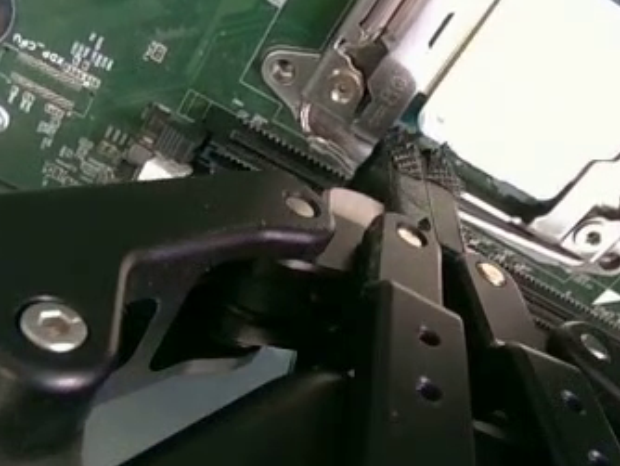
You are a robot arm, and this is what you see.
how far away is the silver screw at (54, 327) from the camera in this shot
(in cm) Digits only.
7.0

